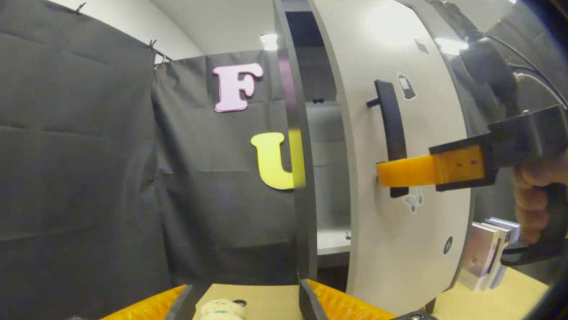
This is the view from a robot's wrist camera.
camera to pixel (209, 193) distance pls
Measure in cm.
Around 96.6 centimetres.
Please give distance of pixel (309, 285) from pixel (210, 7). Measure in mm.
Around 2965 millimetres.
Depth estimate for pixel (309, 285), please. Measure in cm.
Around 12.8 centimetres.
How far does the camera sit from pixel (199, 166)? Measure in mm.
Around 980 millimetres.
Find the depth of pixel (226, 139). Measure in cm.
Around 104.1 centimetres.
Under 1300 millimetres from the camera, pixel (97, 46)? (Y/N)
Y.
